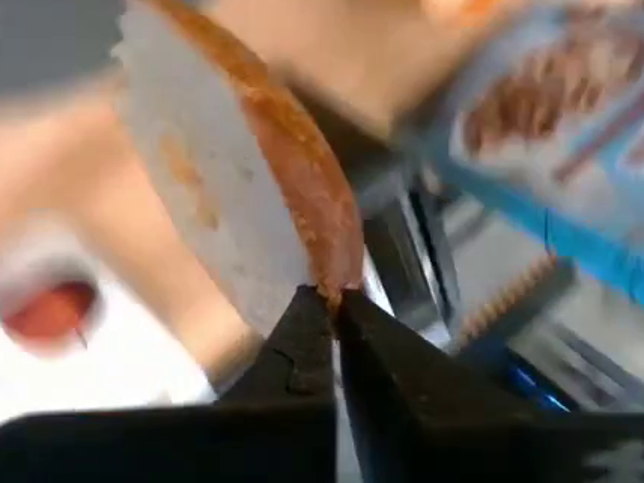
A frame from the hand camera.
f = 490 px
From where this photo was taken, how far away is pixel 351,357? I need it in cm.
9.0 cm
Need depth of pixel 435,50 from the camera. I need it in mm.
440 mm
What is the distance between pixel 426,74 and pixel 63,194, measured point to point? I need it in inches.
12.7 in
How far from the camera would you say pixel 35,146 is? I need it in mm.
313 mm
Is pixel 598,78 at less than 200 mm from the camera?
No
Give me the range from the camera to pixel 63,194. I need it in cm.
33.8 cm
